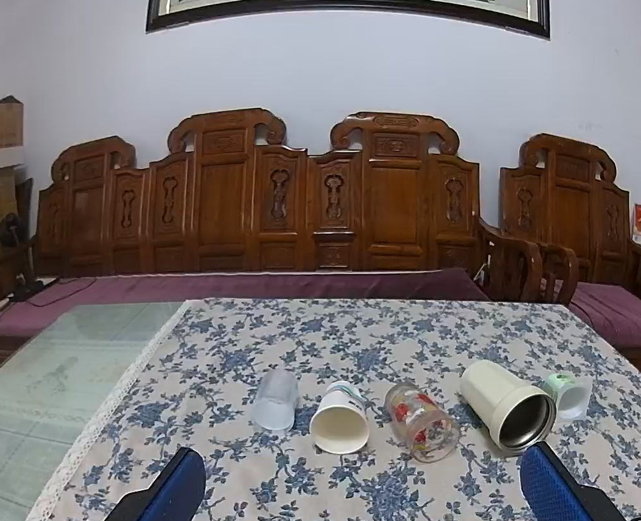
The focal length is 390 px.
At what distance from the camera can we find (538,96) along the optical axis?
4.824ft

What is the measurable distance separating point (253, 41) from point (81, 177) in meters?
1.009

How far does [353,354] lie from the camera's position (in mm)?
680

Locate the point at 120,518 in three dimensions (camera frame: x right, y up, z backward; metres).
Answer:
(-0.049, -0.056, -0.069)

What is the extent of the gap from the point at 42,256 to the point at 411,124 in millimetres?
1883

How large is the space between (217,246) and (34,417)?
116.5 centimetres

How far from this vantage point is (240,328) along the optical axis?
0.796m

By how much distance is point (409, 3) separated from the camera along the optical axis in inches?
56.17

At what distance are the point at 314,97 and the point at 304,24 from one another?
35.7cm

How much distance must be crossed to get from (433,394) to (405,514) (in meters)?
0.240

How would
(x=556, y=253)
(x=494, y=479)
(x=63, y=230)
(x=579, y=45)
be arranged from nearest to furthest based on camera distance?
(x=494, y=479) → (x=556, y=253) → (x=579, y=45) → (x=63, y=230)

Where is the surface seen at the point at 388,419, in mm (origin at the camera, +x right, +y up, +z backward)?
(92, -217, -501)

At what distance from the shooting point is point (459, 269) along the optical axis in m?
1.534

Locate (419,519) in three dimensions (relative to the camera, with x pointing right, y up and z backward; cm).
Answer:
(9.8, -26.2, -32.9)

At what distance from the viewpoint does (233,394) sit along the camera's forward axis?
566 mm

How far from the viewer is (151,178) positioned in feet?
5.373

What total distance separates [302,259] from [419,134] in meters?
0.707

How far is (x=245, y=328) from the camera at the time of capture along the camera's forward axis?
79.5cm

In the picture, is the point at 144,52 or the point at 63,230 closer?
the point at 144,52

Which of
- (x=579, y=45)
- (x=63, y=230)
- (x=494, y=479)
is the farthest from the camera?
(x=63, y=230)

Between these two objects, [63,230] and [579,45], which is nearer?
[579,45]

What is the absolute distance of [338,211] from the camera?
1.582 meters

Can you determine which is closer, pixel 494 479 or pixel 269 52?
pixel 494 479
